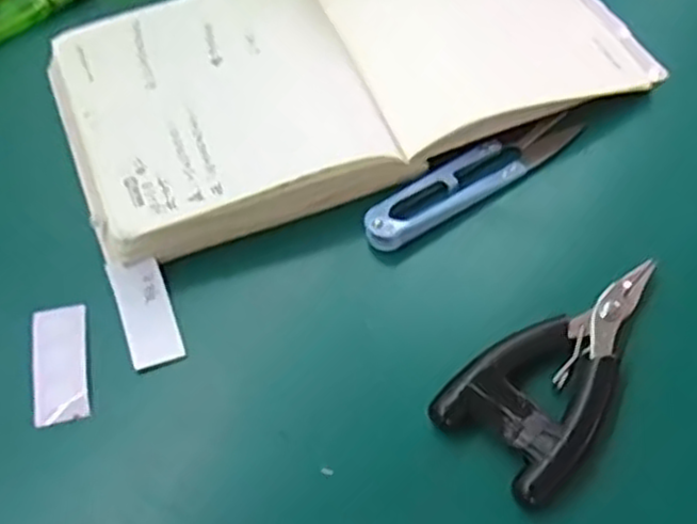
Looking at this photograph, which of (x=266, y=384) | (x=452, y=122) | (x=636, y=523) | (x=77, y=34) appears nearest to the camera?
(x=636, y=523)

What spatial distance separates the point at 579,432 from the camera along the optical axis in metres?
0.249

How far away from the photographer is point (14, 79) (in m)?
0.380

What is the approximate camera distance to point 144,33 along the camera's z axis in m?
0.358

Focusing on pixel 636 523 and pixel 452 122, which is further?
pixel 452 122

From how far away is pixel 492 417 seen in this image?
25.5 centimetres

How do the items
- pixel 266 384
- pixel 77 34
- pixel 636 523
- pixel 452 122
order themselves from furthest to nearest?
pixel 77 34, pixel 452 122, pixel 266 384, pixel 636 523

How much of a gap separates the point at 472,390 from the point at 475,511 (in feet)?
0.130

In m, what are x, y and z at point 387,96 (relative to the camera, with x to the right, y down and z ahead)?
(0.017, -0.070, 0.340)

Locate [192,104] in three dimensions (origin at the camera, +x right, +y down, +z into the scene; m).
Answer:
(-0.063, -0.064, 0.333)

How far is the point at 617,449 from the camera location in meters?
0.258

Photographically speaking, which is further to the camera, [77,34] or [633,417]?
[77,34]

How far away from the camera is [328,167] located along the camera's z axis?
314 mm

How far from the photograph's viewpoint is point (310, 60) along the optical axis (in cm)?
34.7

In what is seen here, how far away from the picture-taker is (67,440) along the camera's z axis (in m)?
0.275

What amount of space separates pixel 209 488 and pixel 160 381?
45 millimetres

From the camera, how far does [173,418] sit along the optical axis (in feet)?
0.906

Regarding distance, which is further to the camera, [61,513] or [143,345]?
[143,345]

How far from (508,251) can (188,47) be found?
163 mm

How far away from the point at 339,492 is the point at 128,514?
0.068 metres

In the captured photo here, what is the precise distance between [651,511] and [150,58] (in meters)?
0.269

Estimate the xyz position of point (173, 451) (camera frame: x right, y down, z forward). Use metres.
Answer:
(-0.059, 0.064, 0.269)

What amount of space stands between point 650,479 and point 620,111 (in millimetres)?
163
